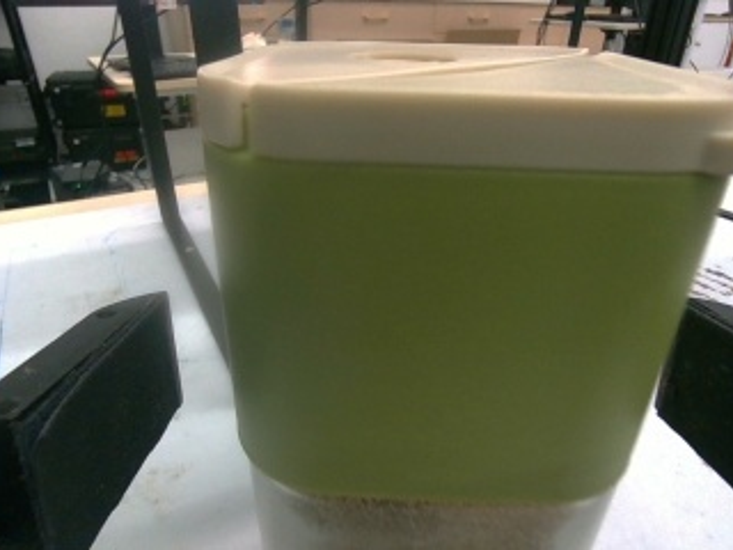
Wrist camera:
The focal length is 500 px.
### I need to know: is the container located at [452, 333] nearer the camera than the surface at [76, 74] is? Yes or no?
Yes

